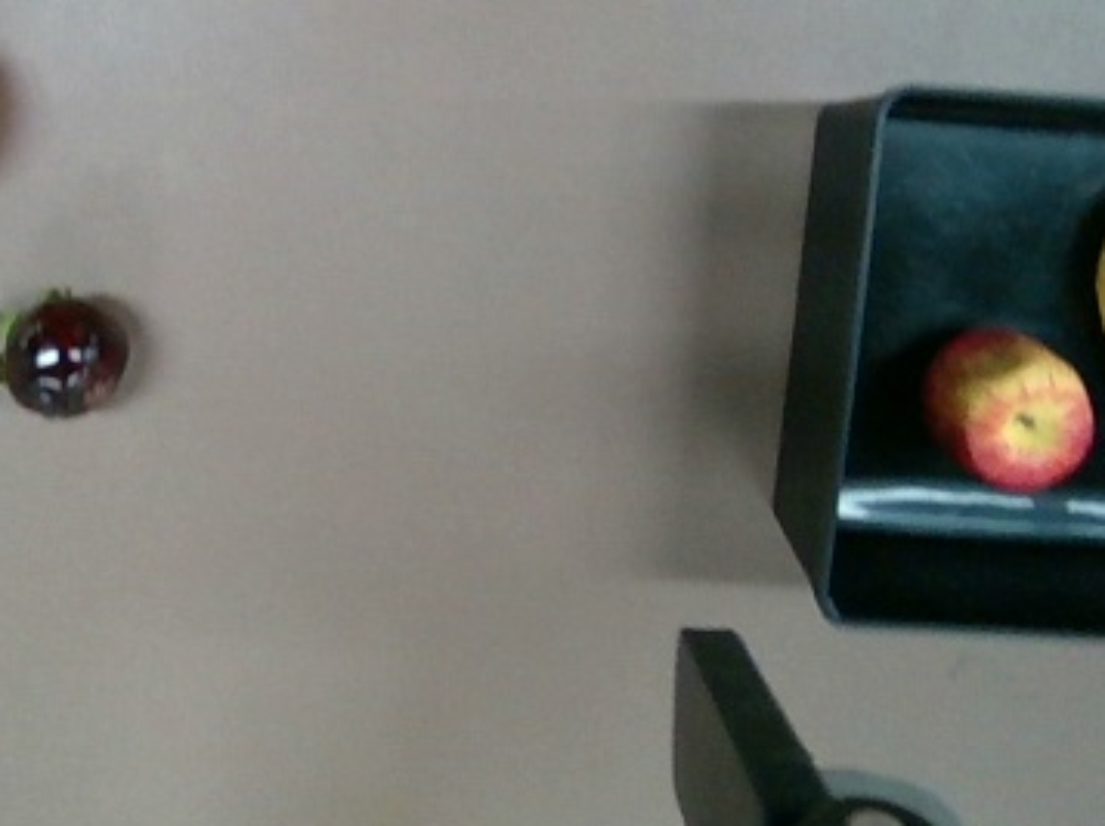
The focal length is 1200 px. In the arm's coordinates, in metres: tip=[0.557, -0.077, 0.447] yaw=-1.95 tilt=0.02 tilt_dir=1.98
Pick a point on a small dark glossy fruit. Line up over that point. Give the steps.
Small dark glossy fruit: at (66, 348)
Spot straight below the gripper: (390, 270)
Offset right in the picture ≈ -0.154 m
Offset up in the picture ≈ -0.029 m
Picture right, in the arm's axes = (cos(yaw), sin(yaw)) = (cos(-1.95), sin(-1.95)) = (-0.370, -0.929)
Picture up, in the arm's axes = (-sin(yaw), cos(yaw)) = (0.929, -0.370)
Move = offset right × picture right + offset up × picture up = -0.154 × (-0.370, -0.929) + (-0.029) × (0.929, -0.370) = (0.030, 0.154) m
Target = tip + move = (0.557, -0.077) + (0.030, 0.154) = (0.587, 0.077) m
Distance to move = √(0.030² + 0.154²) = 0.157 m
Lined up to begin with (within 0.02 m)? 0.157 ≥ 0.02, so no
